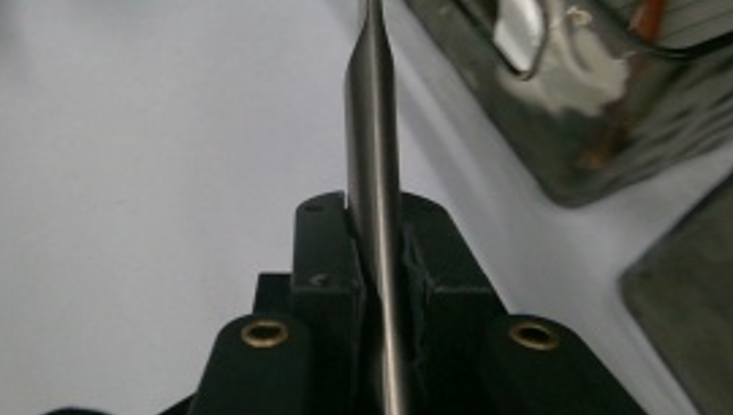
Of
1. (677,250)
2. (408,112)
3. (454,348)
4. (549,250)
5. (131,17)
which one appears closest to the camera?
(454,348)

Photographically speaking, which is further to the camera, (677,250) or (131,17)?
(131,17)

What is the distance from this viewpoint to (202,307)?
0.615 feet

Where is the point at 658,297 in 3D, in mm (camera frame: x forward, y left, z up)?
(175, -81, -25)

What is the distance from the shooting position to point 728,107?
0.602 feet

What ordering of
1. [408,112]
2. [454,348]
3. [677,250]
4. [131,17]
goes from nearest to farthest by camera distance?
[454,348] < [677,250] < [408,112] < [131,17]

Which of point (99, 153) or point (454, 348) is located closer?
point (454, 348)

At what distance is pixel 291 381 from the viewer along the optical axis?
61 mm

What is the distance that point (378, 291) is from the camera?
0.086 metres

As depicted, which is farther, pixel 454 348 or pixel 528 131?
pixel 528 131

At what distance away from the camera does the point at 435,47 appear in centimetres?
24.3

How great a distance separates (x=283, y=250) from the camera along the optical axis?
0.650 ft

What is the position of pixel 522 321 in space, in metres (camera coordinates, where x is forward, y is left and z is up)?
(0.074, -0.019, -0.014)

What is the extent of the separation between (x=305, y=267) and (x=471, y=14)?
0.506 ft

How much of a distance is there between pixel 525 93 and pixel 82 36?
18.6 centimetres

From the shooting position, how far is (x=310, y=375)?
6.3 centimetres

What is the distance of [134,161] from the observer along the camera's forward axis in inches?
8.45

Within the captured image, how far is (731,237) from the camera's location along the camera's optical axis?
142 millimetres

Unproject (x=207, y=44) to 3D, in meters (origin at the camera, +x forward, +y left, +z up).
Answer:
(0.243, 0.067, 0.069)

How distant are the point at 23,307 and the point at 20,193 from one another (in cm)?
4.6

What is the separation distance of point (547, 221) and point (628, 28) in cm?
7.5
